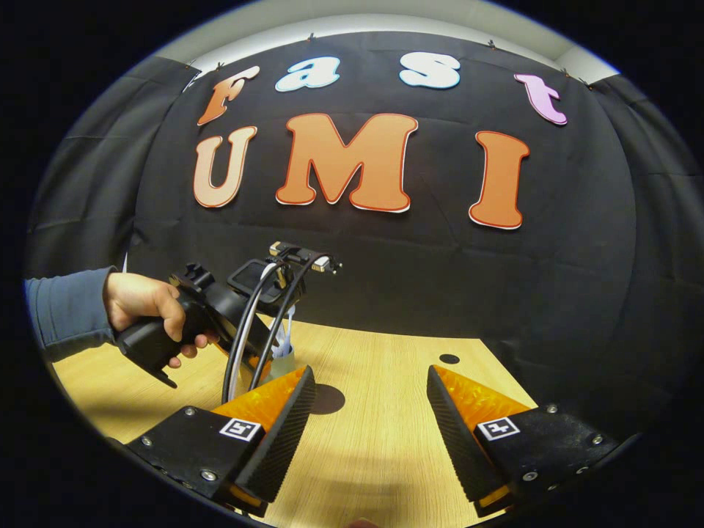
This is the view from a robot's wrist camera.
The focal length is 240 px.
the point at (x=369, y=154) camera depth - 22.1 inches.
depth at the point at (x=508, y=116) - 17.5 inches.
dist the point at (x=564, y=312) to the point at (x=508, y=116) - 28.8 inches.
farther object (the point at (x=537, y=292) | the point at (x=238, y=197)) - The point at (x=238, y=197).
